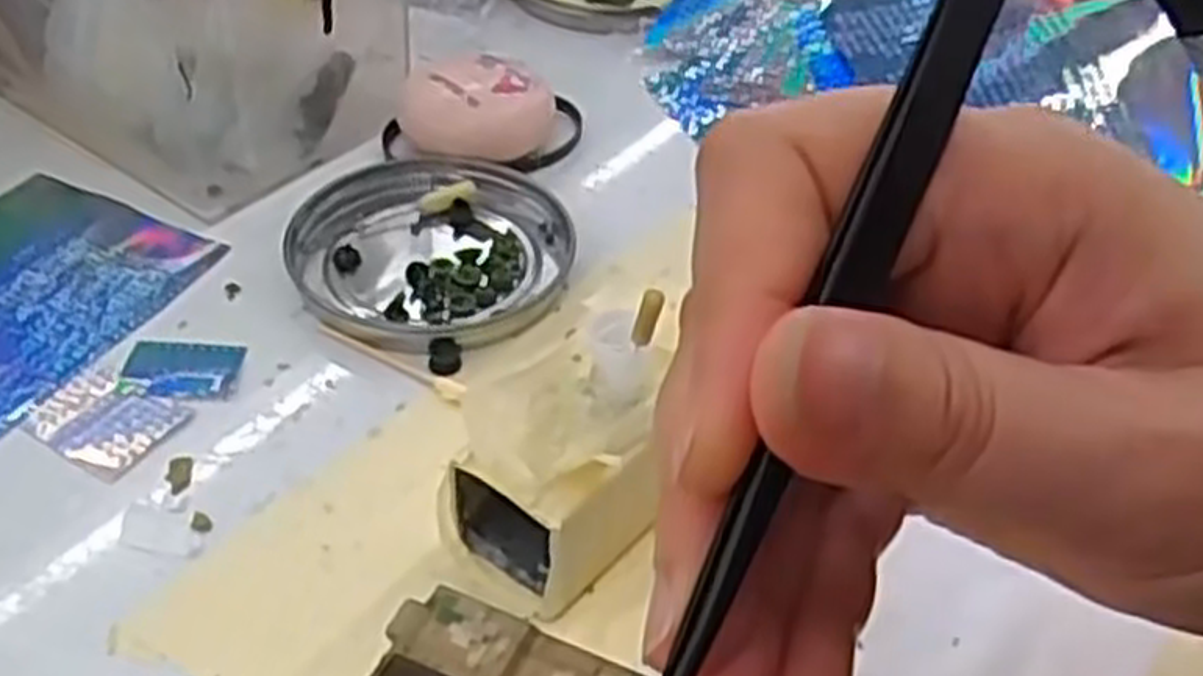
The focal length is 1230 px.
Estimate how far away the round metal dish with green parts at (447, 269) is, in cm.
35.0
